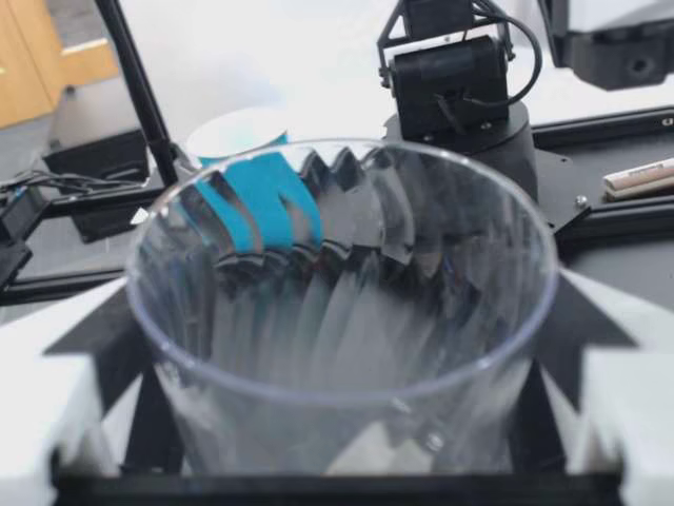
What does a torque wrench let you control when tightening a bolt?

How much torque is applied

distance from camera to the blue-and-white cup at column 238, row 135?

Depth: 62.8 cm.

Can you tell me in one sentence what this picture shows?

A clear cup is held close to the camera between the gripper's jaws, with a blue-and-white cup and black robotic equipment behind it.

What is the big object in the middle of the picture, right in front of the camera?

It is a clear, see-through cup.

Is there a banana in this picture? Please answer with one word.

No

